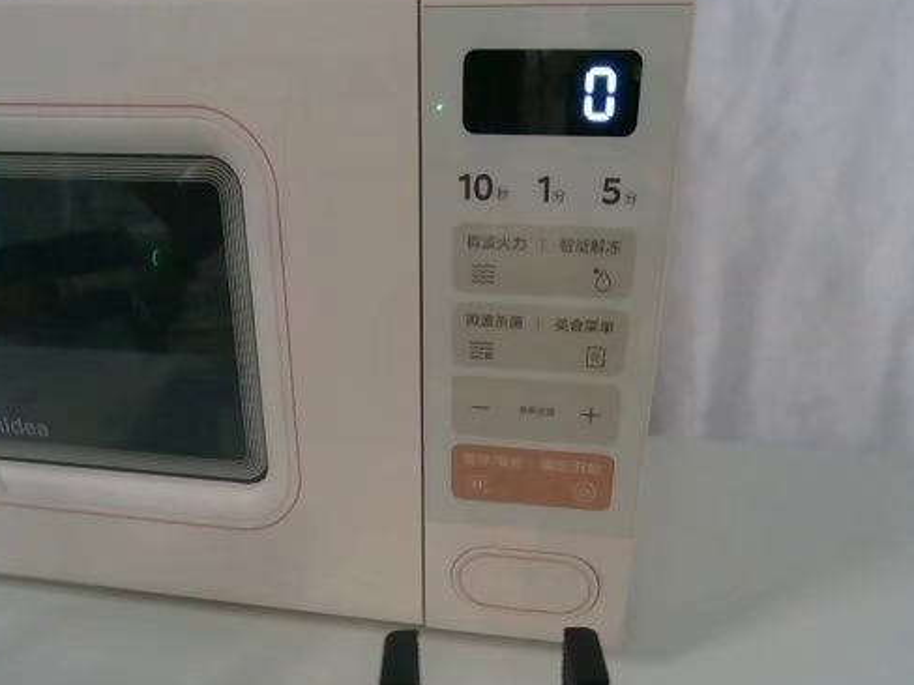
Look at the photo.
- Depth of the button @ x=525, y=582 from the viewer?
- 289mm
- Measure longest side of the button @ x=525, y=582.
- 58mm
